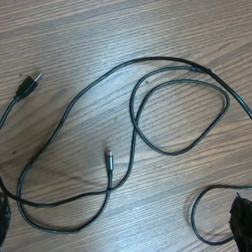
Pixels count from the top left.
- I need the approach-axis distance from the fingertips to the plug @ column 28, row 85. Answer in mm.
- 219 millimeters
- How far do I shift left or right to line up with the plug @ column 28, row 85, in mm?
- Left by 125 millimeters
